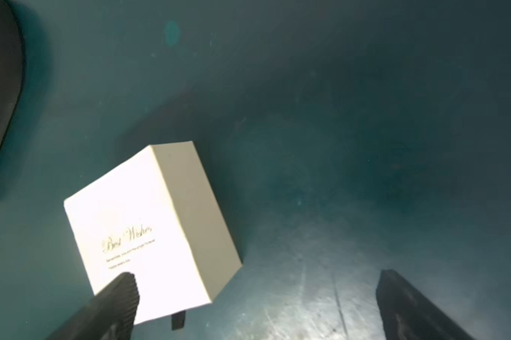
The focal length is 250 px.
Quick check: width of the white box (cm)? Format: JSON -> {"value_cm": 9.0}
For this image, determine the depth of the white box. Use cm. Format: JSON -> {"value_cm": 13.8}
